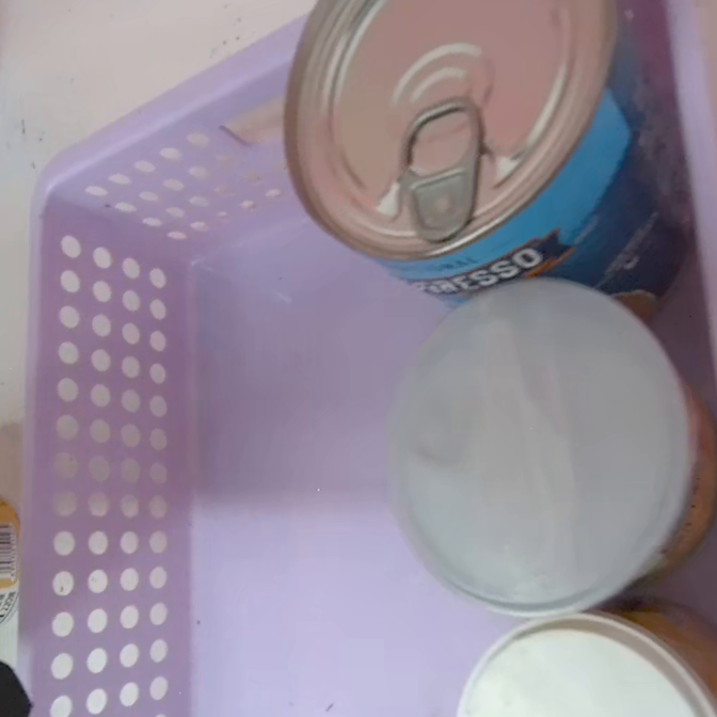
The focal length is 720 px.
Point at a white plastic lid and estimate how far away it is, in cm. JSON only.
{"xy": [542, 455], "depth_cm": 17.1}
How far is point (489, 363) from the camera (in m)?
0.181
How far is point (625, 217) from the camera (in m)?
0.183
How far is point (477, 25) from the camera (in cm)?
16.7
